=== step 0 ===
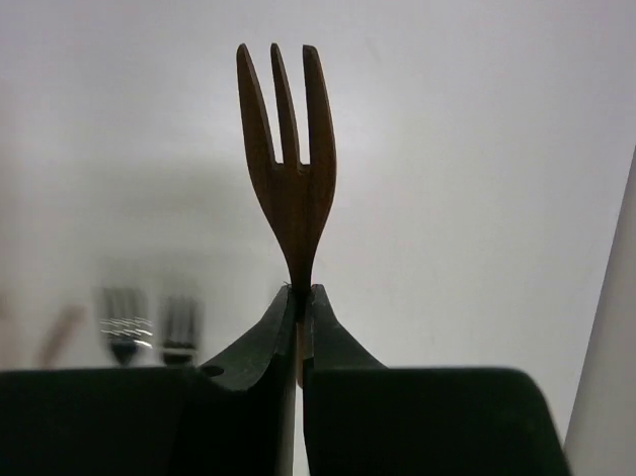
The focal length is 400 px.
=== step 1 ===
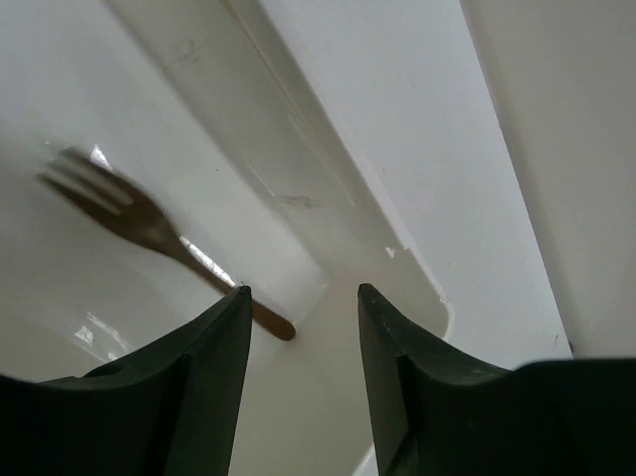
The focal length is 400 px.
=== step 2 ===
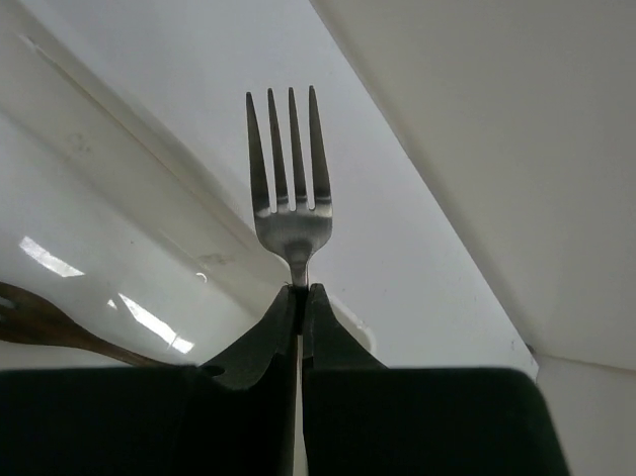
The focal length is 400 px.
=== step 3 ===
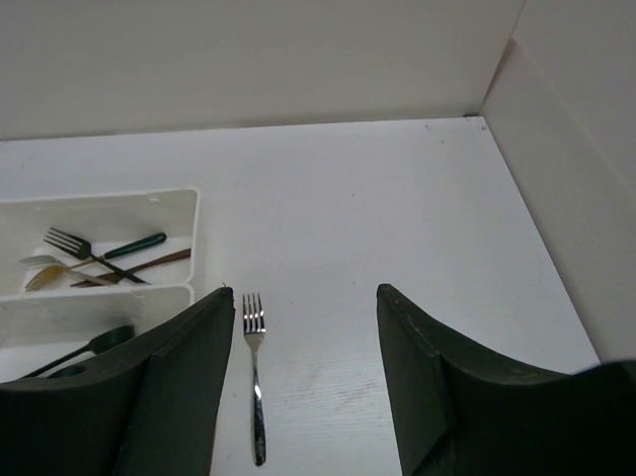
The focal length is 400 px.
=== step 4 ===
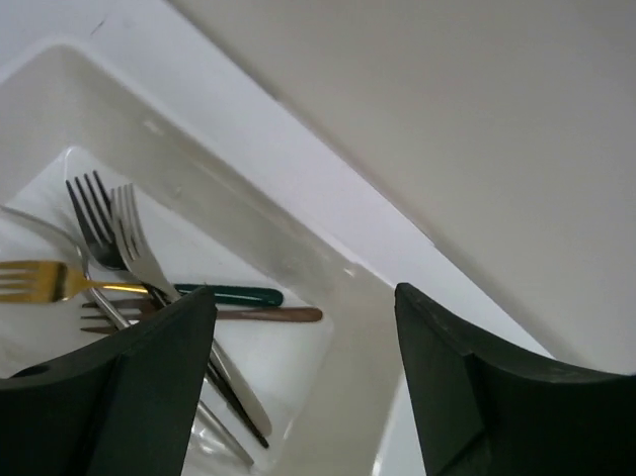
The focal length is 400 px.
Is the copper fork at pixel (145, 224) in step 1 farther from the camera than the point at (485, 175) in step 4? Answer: No
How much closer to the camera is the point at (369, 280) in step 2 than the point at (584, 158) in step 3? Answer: 0.140 m
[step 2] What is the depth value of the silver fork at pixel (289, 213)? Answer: 0.139 m
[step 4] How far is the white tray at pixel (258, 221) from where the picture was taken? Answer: 0.256 m
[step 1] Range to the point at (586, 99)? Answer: 0.314 m
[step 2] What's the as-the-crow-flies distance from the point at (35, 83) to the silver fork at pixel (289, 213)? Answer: 0.113 m
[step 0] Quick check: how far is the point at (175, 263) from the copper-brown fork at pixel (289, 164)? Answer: 0.181 m
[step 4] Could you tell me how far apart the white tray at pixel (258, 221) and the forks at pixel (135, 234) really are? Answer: 0.079 m
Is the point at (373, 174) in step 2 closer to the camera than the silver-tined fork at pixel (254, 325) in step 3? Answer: Yes
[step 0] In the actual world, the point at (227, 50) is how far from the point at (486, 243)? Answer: 0.256 m
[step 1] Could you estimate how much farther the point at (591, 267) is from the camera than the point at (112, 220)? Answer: 0.268 m
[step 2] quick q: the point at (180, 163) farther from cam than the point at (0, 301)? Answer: No
